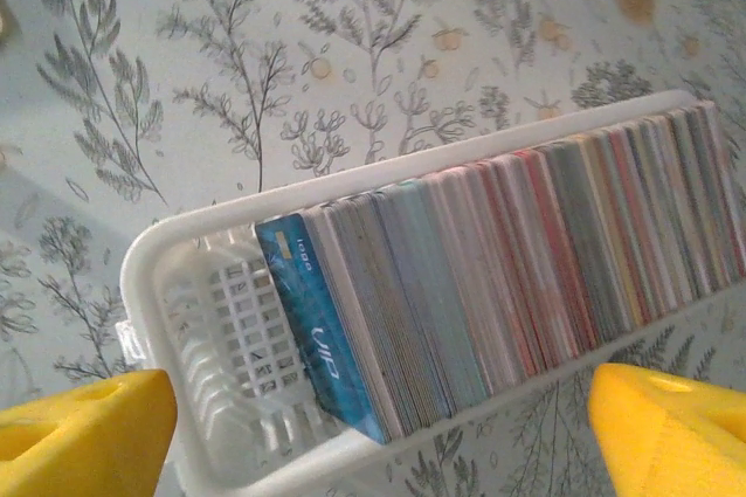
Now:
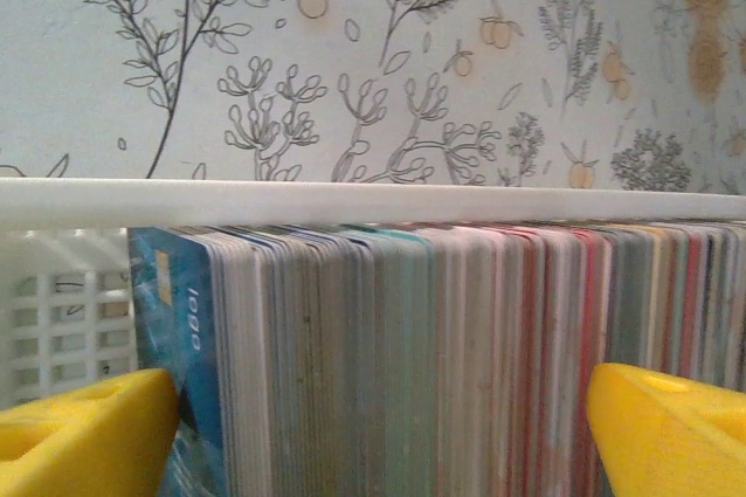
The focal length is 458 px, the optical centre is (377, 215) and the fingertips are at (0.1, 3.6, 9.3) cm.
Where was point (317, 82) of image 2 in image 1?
[337, 115]
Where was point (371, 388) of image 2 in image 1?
[407, 268]
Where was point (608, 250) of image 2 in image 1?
[542, 158]
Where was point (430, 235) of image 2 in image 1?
[419, 178]
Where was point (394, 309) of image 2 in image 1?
[407, 222]
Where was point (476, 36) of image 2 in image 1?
[433, 48]
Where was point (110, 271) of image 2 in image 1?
[253, 260]
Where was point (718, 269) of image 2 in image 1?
[643, 149]
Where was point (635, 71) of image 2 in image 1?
[569, 25]
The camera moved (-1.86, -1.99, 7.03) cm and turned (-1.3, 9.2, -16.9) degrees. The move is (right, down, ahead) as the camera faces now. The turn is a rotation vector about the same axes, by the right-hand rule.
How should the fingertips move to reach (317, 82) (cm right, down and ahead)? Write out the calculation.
Match in image 1: (337, 115)
Lens distortion: small
Without the rotation = (337, 115) rotated by (1.3, -9.2, 16.9) degrees = (296, 83)
Disparity in x = 296 - 317 = -21 px
Pixels from centre = 296 - 377 = -81 px
Depth = (focal length * move right - pixels from centre * move ahead) / disparity = (458 * (-1.86) - (-81) * 7.03) / (-21) = (-851.88 - (-569.43)) / (-21) = -282.45 / (-21) = 13.4 cm
Right of the camera = (x - centre x) * depth / focal length = (317 - 377) * 13.4 / 458 = -1.8 cm
Down from the camera = (y - centre y) * depth / focal length = (82 - 215) * 13.4 / 458 = -3.9 cm
From the fingertips = (right, down, depth) - fingertips = (-1.8, -3.9, 13.4) - (0.1, 3.6, 9.3) = (-1.9, -7.5, 4.1) cm
If I closed now, would that point be between the fingertips? no
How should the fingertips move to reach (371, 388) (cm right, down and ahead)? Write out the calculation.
Match in image 1: (407, 268)
Lens distortion: small
Without the rotation = (407, 268) rotated by (1.3, -9.2, 16.9) degrees = (319, 253)
Disparity in y = 253 - 388 = -135 px
Pixels from centre = 253 - 215 = 38 px
Depth = (focal length * move down - pixels from centre * move ahead) / disparity = (458 * (-1.99) - 38 * 7.03) / (-135) = (-911.42 - 267.14) / (-135) = -1178.56 / (-135) = 8.7 cm
Right of the camera = (x - centre x) * depth / focal length = (371 - 377) * 8.7 / 458 = -0.1 cm
Down from the camera = (y - centre y) * depth / focal length = (388 - 215) * 8.7 / 458 = 3.3 cm
From the fingertips = (right, down, depth) - fingertips = (-0.1, 3.3, 8.7) - (0.1, 3.6, 9.3) = (-0.2, -0.3, -0.6) cm
If I closed now, would that point be between the fingertips? yes
